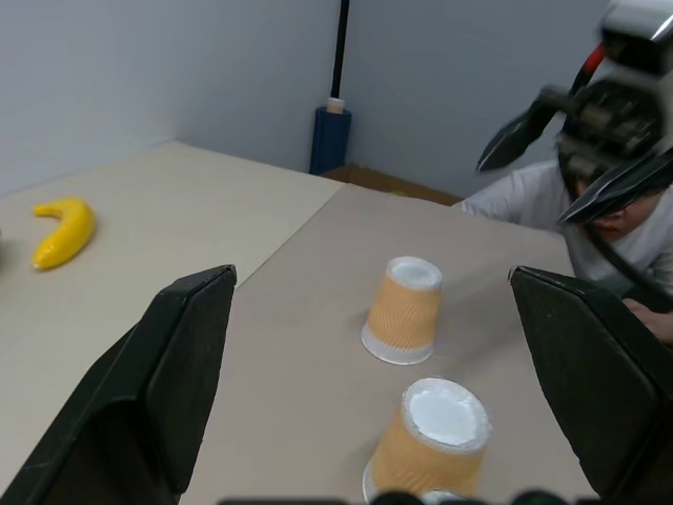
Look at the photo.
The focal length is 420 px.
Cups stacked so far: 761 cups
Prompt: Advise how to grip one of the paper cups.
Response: Gently, so it doesn't crush

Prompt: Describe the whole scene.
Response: A light-coloured tabletop holds two upside-down tan and white paper cups and a yellow banana. Dark gripper jaws frame the view, and another robotic gripper hangs at the upper right. A person in a white top is partly hidden behind it, near a plain pale wall.

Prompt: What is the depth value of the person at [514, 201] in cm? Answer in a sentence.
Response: Seen from the camera, the person at [514, 201] lies at a depth of 92.3 cm.

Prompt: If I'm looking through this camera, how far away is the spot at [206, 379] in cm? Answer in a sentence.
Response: Relative to the camera, the spot at [206, 379] sits at a depth of 8.1 cm.

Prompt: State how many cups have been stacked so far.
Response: So far, 761 cups have been stacked.

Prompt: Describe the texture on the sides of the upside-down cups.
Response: Fine ridges or ripples

